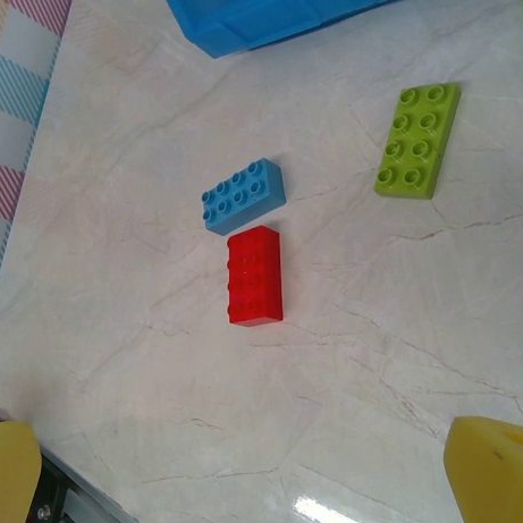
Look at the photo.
Input: If the picture loses rows of pixels from its bottom, does the glossy red brick @ (254,250) outlast the lime green lego @ (418,136)?
1) yes
2) no
Output: 2
Input: If the image were mistakenly rotated a full 360 degrees, which side of centre would the lime green lego @ (418,136) land on, right or left?
1) right
2) left
Output: 1
Input: Would packing the lime green lego @ (418,136) away shrink the tally of items left of the gripper in the camera's view?
1) no
2) yes
Output: 1
